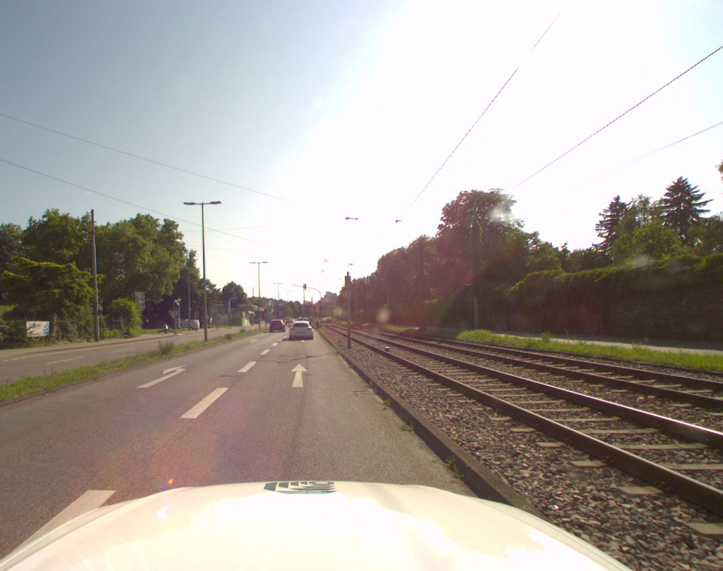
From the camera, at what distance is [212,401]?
7.70 m

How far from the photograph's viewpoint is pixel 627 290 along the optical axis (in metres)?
21.7

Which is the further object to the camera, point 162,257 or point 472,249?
point 162,257

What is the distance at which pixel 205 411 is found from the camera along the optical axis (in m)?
6.75

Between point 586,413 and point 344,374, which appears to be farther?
point 344,374

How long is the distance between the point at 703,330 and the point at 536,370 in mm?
10303

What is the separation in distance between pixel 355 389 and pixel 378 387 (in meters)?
0.51

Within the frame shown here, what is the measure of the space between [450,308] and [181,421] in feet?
131

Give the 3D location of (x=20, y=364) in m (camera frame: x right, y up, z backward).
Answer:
(-14.17, -3.16, -15.68)

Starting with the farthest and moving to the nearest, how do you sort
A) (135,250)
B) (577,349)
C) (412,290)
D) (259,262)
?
(135,250), (412,290), (259,262), (577,349)

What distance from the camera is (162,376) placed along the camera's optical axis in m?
11.0

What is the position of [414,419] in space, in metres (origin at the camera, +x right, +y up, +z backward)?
(0.71, -1.91, -6.27)

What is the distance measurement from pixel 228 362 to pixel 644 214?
172 ft

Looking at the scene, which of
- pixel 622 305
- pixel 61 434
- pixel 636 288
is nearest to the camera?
pixel 61 434

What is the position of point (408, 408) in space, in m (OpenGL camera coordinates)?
(0.67, -1.88, -6.71)

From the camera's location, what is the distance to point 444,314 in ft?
153

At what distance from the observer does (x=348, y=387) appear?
31.2 feet

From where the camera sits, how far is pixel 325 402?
7748 millimetres

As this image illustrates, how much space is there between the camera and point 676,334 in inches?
765

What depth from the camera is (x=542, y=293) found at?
28.2 meters

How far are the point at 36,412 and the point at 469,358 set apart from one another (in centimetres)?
1273

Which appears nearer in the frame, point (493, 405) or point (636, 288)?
point (493, 405)

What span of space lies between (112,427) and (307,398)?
3.51 metres
